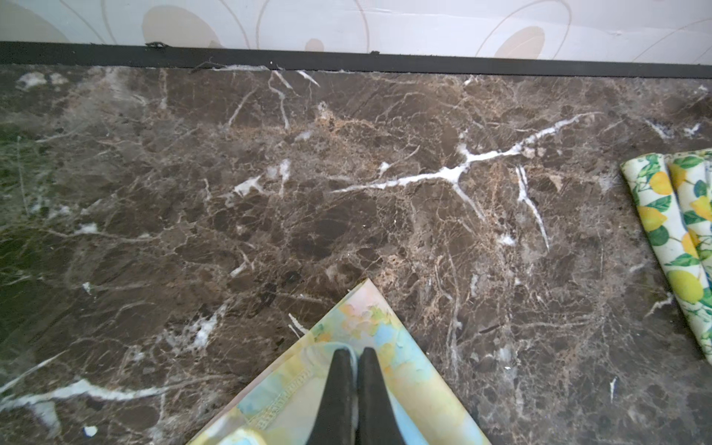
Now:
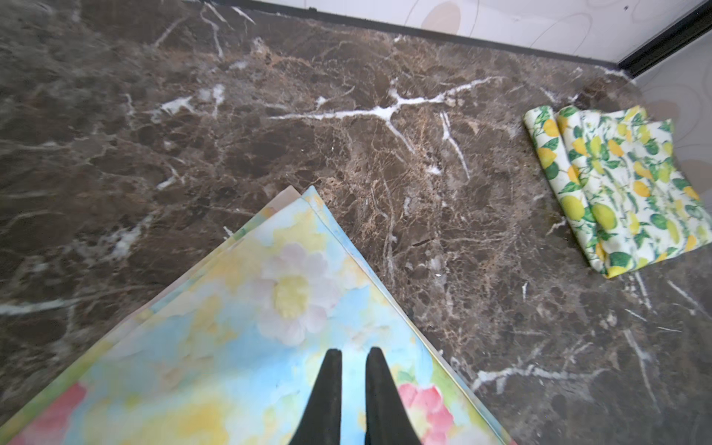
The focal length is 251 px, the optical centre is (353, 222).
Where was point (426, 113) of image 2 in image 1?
[499, 169]
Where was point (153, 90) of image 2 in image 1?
[227, 172]
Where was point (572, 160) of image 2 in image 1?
[689, 225]
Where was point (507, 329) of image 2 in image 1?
[588, 435]
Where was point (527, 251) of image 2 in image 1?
[618, 339]
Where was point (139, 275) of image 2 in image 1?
[216, 364]
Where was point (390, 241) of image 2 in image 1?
[455, 328]
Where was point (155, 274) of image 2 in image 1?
[229, 363]
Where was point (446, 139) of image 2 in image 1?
[522, 200]
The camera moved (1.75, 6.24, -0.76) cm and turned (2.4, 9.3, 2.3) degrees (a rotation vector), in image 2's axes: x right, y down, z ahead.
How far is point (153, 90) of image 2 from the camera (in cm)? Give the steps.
Match in image 1: (227, 172)
Lens distortion: small, but non-square pixels can throw off triangulation
Depth: about 17.0 cm
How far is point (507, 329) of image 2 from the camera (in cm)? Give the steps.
Match in image 1: (588, 435)
Lens distortion: small, but non-square pixels can throw off triangulation
Depth: about 20.4 cm
